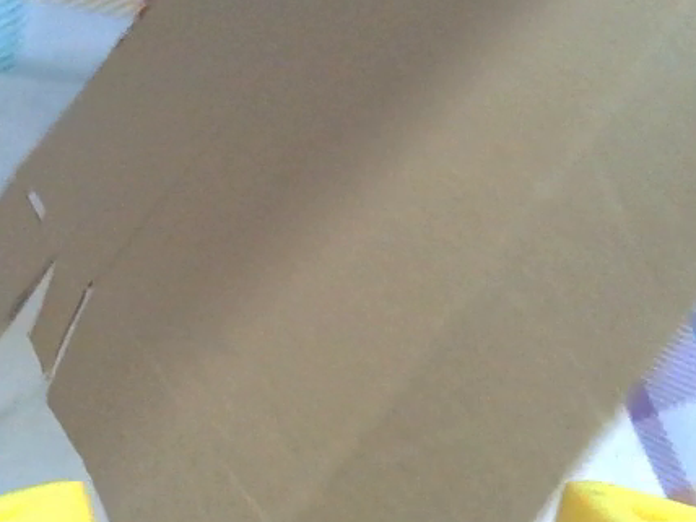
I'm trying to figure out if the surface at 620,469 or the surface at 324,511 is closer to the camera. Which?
the surface at 324,511

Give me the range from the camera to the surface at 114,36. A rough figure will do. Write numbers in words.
five hundred sixty-eight millimetres

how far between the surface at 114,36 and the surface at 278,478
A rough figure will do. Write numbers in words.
five hundred sixteen millimetres

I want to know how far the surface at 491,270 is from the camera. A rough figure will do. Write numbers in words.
one hundred sixty-eight millimetres

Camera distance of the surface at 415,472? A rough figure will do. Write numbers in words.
one hundred sixty-four millimetres

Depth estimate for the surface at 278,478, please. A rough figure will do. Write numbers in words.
one hundred sixty-six millimetres

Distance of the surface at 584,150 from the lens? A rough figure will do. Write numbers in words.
one hundred seventy-one millimetres

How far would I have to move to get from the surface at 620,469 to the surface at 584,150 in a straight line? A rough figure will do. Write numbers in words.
six hundred thirty-two millimetres

